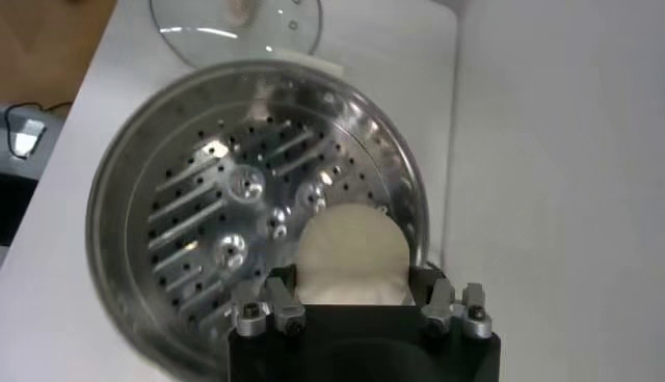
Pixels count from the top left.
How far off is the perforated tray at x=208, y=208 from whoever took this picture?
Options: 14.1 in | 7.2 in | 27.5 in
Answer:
14.1 in
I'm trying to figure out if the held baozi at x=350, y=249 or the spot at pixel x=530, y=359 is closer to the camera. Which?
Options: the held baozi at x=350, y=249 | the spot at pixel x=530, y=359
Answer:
the held baozi at x=350, y=249
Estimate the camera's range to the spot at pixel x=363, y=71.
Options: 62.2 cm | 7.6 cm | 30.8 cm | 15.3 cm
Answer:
62.2 cm
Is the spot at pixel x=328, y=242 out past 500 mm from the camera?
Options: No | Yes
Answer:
No
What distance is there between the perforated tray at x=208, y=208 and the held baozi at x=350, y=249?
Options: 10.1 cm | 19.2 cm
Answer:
19.2 cm
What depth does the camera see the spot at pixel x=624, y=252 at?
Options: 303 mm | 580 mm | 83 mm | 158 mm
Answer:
303 mm
